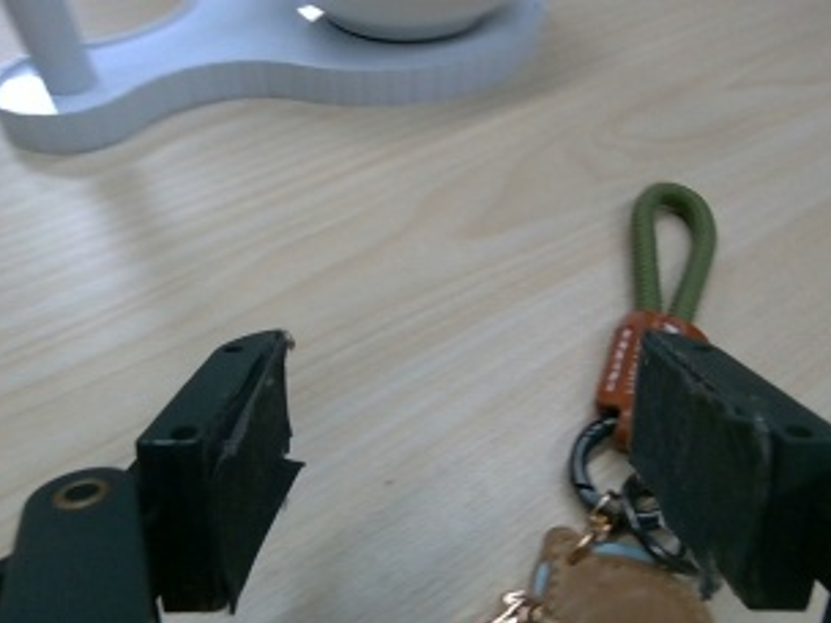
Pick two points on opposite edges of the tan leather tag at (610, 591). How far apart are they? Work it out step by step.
True size ≈ 2.8 cm
Endpoints: (545, 591), (692, 591)
Size in the image = 692 - 545 = 147 px
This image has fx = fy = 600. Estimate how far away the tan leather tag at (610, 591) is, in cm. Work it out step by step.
Depth = focal length × true size / size in the image = 600 × 2.8 / 147 = 11.4 cm
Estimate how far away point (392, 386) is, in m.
0.152
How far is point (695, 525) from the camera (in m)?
0.082
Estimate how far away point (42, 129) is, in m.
0.211
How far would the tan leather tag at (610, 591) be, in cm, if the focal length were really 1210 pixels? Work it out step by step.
Depth = focal length × true size / size in the image = 1210 × 2.8 / 147 = 23.0 cm
